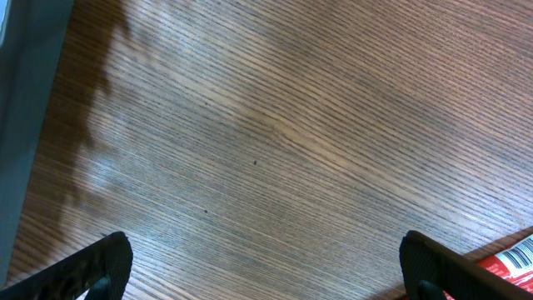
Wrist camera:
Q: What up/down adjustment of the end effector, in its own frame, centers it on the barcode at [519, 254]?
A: 5.2cm down
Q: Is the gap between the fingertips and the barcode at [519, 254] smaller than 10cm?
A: no
